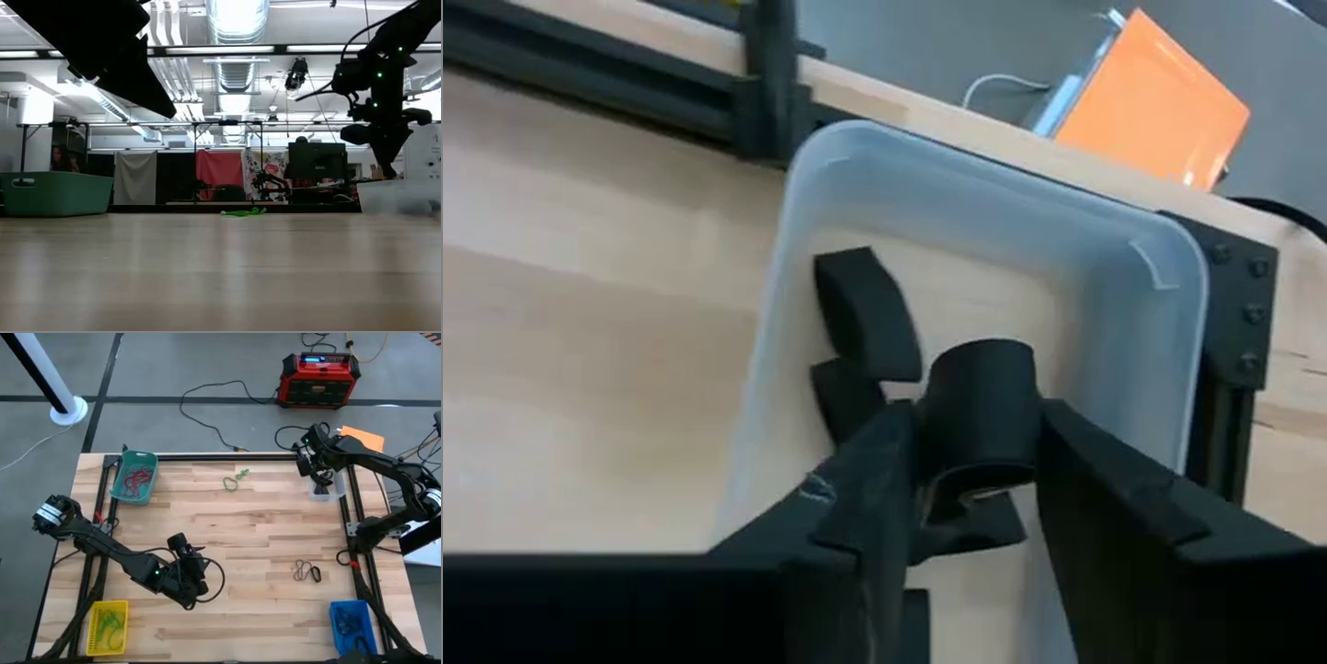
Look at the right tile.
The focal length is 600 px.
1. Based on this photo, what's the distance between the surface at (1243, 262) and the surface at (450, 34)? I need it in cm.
approximately 28.0 centimetres
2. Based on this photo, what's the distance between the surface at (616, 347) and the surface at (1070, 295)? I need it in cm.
approximately 16.4 centimetres
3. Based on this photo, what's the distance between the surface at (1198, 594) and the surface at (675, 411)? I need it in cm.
approximately 17.7 centimetres
